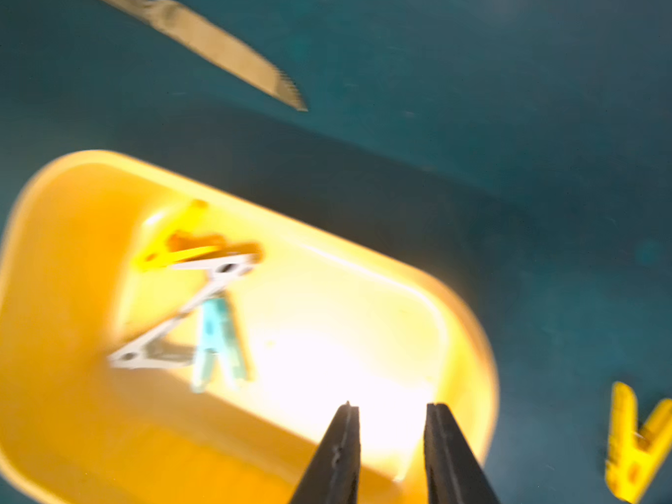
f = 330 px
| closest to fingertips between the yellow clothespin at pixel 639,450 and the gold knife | the yellow clothespin |
